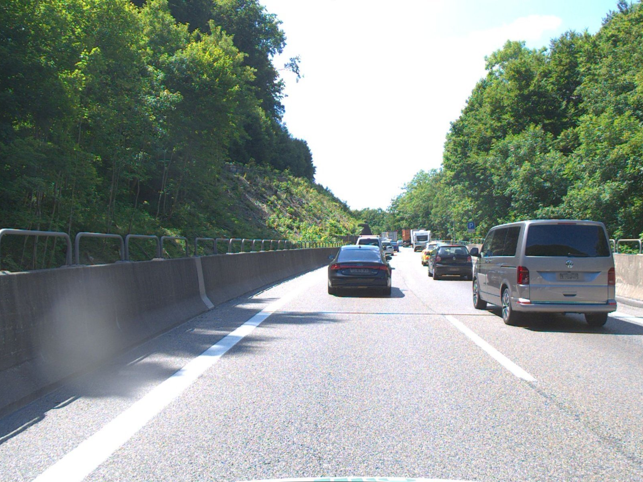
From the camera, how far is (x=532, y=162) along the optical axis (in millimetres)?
49886

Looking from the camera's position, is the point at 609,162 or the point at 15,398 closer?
the point at 15,398

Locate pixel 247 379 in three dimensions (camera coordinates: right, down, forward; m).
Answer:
(-0.82, 1.46, 7.22)

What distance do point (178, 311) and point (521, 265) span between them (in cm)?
630

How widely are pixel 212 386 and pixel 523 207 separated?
4837 centimetres

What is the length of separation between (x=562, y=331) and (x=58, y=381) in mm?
8330

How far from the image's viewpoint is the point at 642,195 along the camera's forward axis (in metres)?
36.5

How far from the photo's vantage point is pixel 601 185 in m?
33.5

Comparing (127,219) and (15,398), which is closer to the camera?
(15,398)

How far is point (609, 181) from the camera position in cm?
3373

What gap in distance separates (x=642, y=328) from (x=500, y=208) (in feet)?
168

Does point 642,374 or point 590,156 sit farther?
point 590,156

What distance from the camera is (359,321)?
12.7 m

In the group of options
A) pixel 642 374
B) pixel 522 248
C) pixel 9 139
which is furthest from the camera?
pixel 9 139

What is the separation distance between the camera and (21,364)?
20.4 feet

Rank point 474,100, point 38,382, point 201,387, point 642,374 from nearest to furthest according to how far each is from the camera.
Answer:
1. point 38,382
2. point 201,387
3. point 642,374
4. point 474,100

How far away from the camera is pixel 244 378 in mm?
7285

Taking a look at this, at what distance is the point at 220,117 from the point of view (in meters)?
60.0

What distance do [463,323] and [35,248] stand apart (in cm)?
3777

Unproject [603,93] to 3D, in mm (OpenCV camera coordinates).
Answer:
(15947, -7928, 36366)

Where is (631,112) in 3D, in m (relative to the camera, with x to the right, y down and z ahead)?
(15.17, -6.01, 31.48)

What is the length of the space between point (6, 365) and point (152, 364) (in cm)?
231

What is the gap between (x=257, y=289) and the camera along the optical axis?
20357 mm
